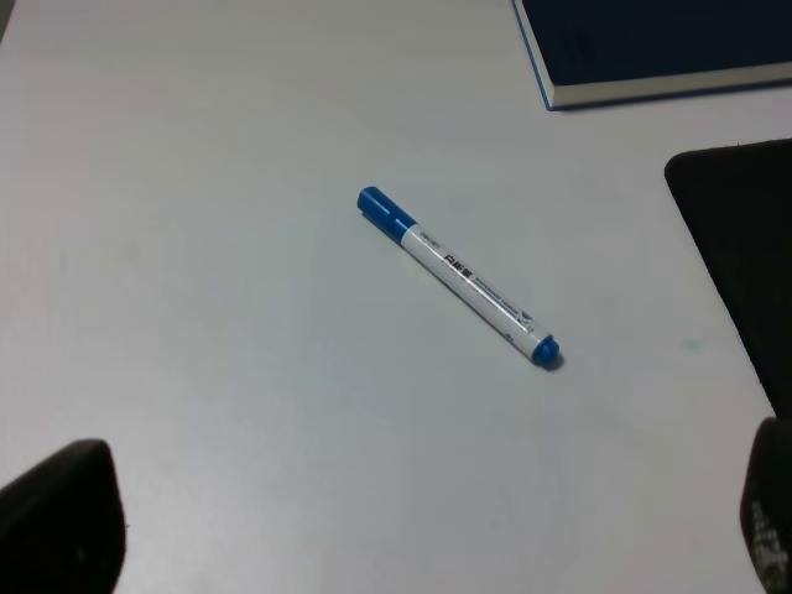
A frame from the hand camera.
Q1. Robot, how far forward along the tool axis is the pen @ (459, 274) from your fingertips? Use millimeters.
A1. 256

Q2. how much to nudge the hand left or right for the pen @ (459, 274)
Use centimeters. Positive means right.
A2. 2.7

